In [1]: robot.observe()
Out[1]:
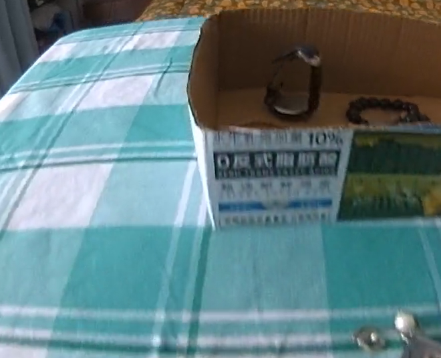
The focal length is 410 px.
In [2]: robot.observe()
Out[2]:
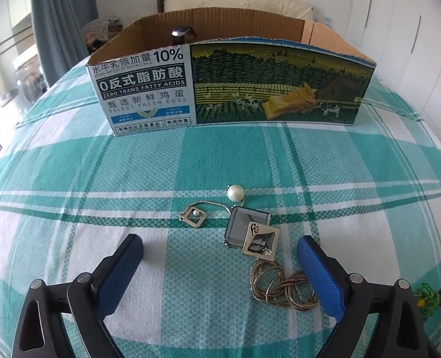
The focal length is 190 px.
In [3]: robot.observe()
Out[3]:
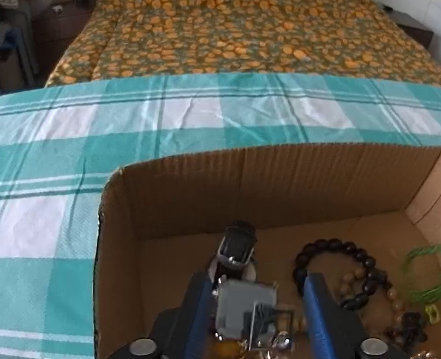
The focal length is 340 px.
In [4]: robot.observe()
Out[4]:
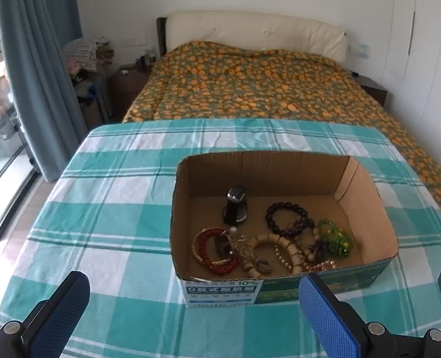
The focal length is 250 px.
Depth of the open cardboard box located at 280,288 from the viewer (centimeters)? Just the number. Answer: 25.8
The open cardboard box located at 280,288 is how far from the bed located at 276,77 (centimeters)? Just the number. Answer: 183.3
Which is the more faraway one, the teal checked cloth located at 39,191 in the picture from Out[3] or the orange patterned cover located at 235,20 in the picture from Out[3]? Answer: orange patterned cover
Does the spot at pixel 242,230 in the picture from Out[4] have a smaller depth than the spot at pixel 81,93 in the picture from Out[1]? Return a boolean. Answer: true
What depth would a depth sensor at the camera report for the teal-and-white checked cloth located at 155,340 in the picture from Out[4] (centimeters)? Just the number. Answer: 24.9
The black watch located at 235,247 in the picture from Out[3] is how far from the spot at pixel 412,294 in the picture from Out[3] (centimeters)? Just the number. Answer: 16.6
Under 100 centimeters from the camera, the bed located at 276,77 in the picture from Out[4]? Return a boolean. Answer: false
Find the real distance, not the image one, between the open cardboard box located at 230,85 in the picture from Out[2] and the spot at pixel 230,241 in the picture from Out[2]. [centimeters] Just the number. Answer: 11.9
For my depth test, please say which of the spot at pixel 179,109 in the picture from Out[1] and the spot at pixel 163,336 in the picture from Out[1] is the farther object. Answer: spot at pixel 179,109 in the picture from Out[1]
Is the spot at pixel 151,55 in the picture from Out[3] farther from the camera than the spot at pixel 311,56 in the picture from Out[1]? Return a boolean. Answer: true
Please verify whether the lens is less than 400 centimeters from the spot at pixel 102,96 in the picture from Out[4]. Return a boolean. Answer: true
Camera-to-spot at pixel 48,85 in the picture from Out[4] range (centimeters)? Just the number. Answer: 128.5
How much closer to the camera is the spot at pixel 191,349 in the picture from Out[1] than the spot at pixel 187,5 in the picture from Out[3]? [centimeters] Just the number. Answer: 134.8
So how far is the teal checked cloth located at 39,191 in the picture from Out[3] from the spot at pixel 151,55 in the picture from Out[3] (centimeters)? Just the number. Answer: 101.3
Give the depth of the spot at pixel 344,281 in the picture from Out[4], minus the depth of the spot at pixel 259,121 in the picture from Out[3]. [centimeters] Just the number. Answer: -15.0
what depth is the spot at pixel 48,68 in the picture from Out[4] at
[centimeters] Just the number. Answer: 126.4
